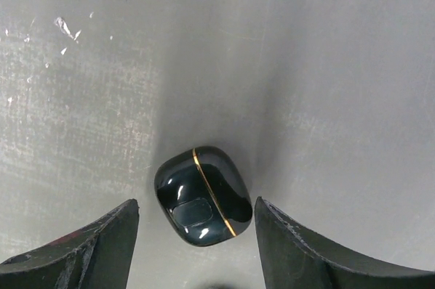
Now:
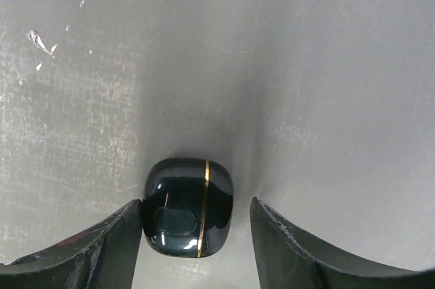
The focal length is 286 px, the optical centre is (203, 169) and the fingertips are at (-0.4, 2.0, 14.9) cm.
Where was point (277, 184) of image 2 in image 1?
[286, 170]
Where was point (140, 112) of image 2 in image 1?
[154, 96]
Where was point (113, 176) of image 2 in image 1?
[127, 157]
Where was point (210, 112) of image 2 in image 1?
[221, 98]
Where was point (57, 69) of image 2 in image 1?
[80, 53]
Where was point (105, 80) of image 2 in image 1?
[124, 64]
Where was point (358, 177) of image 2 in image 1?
[366, 166]
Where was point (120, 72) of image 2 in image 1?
[137, 57]
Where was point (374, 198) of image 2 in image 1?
[383, 188]
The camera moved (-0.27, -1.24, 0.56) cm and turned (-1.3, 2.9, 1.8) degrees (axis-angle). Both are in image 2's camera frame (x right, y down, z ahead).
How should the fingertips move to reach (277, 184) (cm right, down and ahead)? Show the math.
In image 1: (286, 170)
Lens distortion: small
Corrected for the turn = (286, 170) rotated by (1.3, -2.9, -1.8) degrees = (270, 161)
Parallax in y = 161 - 184 = -23 px
Pixels from centre = 161 - 169 = -8 px
Depth = (focal length × move down - pixels from centre × move ahead) / parallax = (286 × (-1.24) - (-8) × 0.56) / (-23) = (-354.64 - (-4.48)) / (-23) = -350.16 / (-23) = 15.2 cm
Right of the camera = (x - centre x) × depth / focal length = (277 - 203) × 15.2 / 286 = 3.9 cm
Down from the camera = (y - centre y) × depth / focal length = (184 - 169) × 15.2 / 286 = 0.8 cm
Offset = (right, down, depth) - fingertips = (3.9, 0.8, 15.2) - (-0.4, 2.0, 14.9) = (4.3, -1.2, 0.3) cm
If I closed now, would that point be between the fingertips? maybe
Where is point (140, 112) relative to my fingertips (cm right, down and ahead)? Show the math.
In image 1: (154, 96)
Lens distortion: small
Corrected for the turn = (154, 96) rotated by (1.3, -2.9, -1.8) degrees = (136, 90)
Parallax in y = 90 - 112 = -22 px
Pixels from centre = 90 - 169 = -79 px
Depth = (focal length × move down - pixels from centre × move ahead) / parallax = (286 × (-1.24) - (-79) × 0.56) / (-22) = (-354.64 - (-44.24)) / (-22) = -310.4 / (-22) = 14.1 cm
Right of the camera = (x - centre x) × depth / focal length = (140 - 203) × 14.1 / 286 = -3.1 cm
Down from the camera = (y - centre y) × depth / focal length = (112 - 169) × 14.1 / 286 = -2.8 cm
Offset = (right, down, depth) - fingertips = (-3.1, -2.8, 14.1) - (-0.4, 2.0, 14.9) = (-2.7, -4.8, -0.8) cm
If I closed now, would that point be between the fingertips? no
